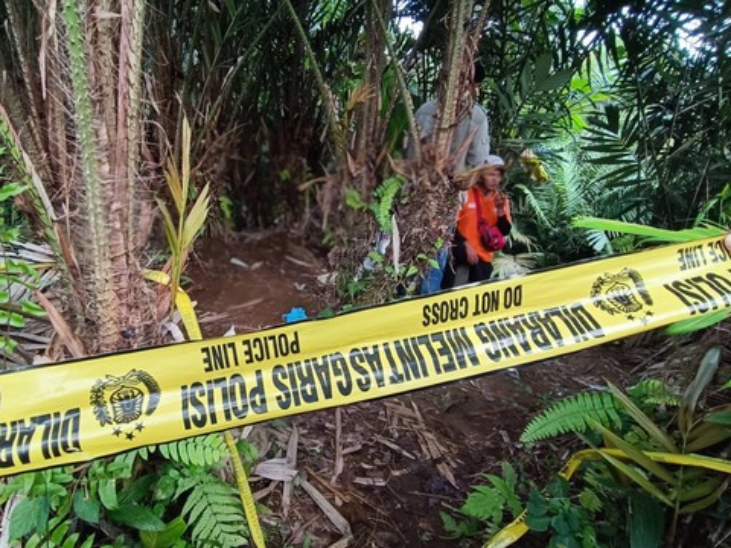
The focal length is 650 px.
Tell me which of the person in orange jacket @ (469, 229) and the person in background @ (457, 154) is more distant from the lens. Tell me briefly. The person in orange jacket is the more distant one.
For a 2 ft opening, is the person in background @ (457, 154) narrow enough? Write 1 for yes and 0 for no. 1
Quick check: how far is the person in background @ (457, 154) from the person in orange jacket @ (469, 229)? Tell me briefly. Estimated: 2.8 ft.
